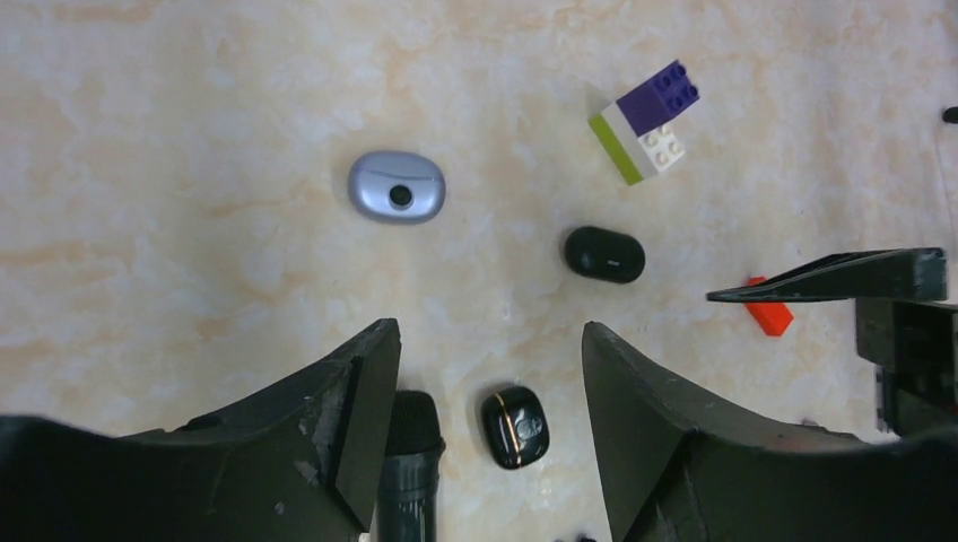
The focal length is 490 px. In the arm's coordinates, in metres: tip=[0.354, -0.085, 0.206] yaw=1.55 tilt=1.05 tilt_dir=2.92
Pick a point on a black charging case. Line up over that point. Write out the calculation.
Black charging case: pixel (515, 425)
Spot straight below the gripper: (393, 339)
Gap right in the picture ≈ 0.080 m
Gap up in the picture ≈ -0.056 m
Picture right, in the arm's axes = (cos(yaw), sin(yaw)) = (cos(1.55), sin(1.55)) = (0.021, 1.000)
Picture up, in the arm's axes = (-sin(yaw), cos(yaw)) = (-1.000, 0.021)
Move = gap right × picture right + gap up × picture up = 0.080 × (0.021, 1.000) + (-0.056) × (-1.000, 0.021) = (0.058, 0.079) m
Target = tip + move = (0.354, -0.085) + (0.058, 0.079) = (0.412, -0.006) m
Distance to move = √(0.058² + 0.079²) = 0.098 m
Already lined up (within 0.02 m)? 0.098 ≥ 0.02, so no
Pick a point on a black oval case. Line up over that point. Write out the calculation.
Black oval case: pixel (604, 253)
Spot straight below the gripper: (393, 339)
Gap right in the picture ≈ 0.150 m
Gap up in the picture ≈ 0.064 m
Picture right, in the arm's axes = (cos(yaw), sin(yaw)) = (cos(1.55), sin(1.55)) = (0.021, 1.000)
Picture up, in the arm's axes = (-sin(yaw), cos(yaw)) = (-1.000, 0.021)
Move = gap right × picture right + gap up × picture up = 0.150 × (0.021, 1.000) + 0.064 × (-1.000, 0.021) = (-0.061, 0.151) m
Target = tip + move = (0.354, -0.085) + (-0.061, 0.151) = (0.293, 0.066) m
Distance to move = √((-0.061)² + 0.151²) = 0.163 m
Already lined up (within 0.02 m)? 0.163 ≥ 0.02, so no
